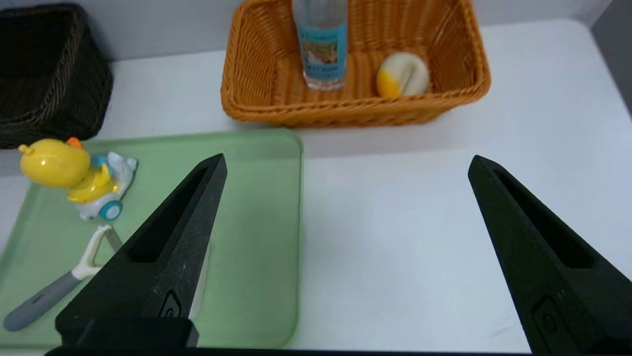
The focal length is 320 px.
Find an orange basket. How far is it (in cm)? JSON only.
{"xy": [428, 27], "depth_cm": 43.6}
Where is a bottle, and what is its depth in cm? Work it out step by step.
Location: (321, 20)
Edge pixels: (299, 45), (346, 45)
Apparent size = 346 − 299 = 47 px
True size ≈ 5.5 cm
Distance = focal length × true size ÷ apparent size = 320 × 5.5 ÷ 47 = 37.4 cm
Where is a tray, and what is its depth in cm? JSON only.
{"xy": [247, 317], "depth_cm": 34.5}
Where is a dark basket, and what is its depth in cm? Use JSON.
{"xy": [49, 95], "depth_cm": 37.8}
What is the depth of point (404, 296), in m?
0.336
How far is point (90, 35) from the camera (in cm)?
45.0
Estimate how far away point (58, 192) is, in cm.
44.0
